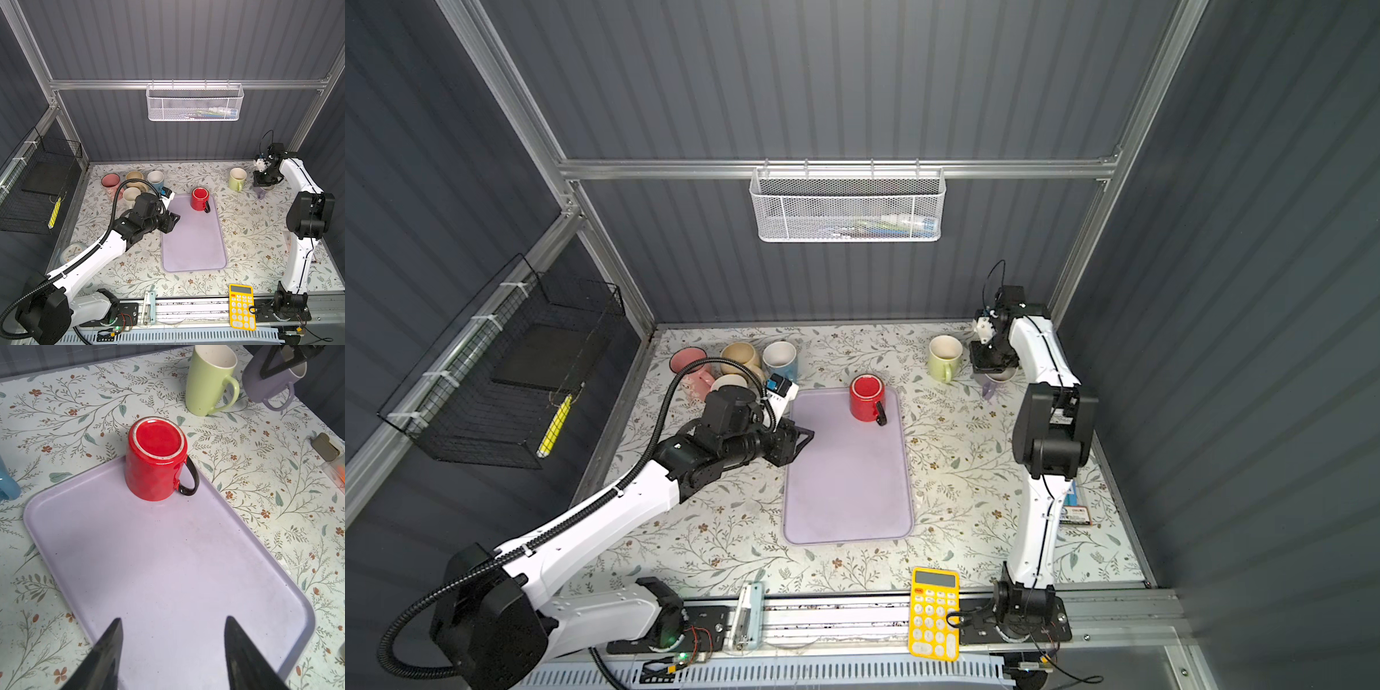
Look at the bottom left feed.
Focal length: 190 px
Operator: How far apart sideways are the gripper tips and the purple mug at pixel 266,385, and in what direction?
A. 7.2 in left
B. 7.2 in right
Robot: B.
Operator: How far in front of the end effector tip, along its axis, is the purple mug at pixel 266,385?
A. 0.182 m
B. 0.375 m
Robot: B.
